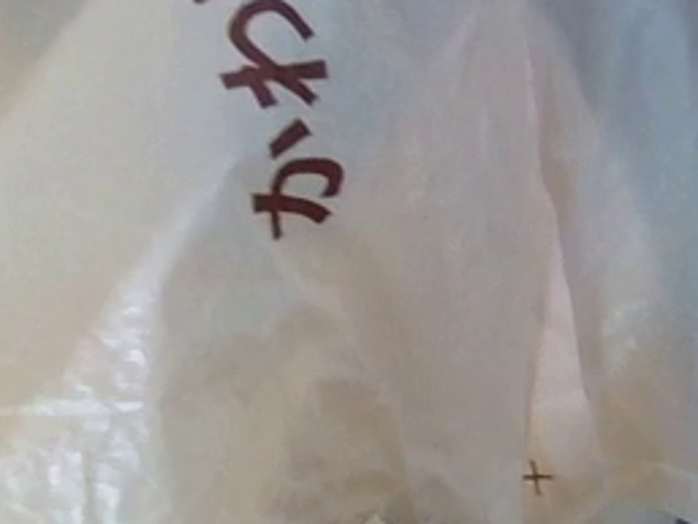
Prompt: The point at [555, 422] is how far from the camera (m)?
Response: roughly 0.145 m

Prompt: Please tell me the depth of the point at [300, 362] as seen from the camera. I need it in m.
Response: roughly 0.120 m

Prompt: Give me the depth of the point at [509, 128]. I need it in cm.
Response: roughly 14.0 cm

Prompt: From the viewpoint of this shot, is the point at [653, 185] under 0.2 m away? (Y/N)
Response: Y

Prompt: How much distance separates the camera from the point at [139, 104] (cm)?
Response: roughly 11.8 cm

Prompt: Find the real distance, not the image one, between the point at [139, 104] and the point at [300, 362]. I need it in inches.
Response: roughly 1.2 in

